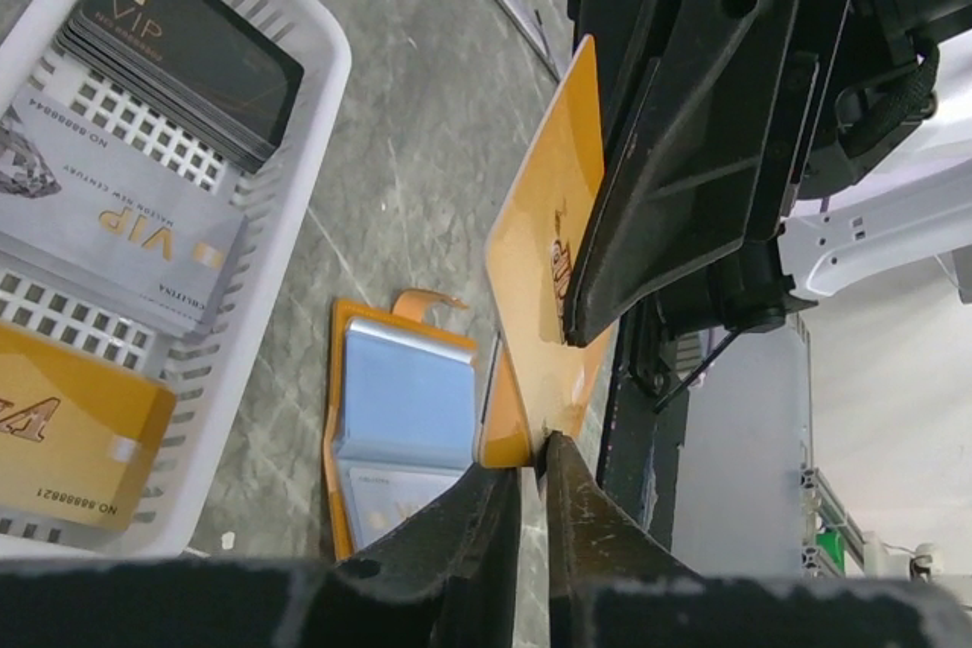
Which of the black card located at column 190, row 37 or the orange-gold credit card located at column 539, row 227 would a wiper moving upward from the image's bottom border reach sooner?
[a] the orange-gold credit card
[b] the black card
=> a
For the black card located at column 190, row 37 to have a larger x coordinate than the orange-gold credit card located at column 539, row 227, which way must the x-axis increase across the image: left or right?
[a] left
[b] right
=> a
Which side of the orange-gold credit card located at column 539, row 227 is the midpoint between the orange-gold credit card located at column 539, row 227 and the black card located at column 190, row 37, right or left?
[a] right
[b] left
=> b
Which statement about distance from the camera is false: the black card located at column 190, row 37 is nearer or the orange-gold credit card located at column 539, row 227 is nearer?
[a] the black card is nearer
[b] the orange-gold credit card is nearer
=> a
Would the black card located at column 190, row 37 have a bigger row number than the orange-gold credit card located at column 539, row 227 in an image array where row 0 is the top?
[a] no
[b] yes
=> a
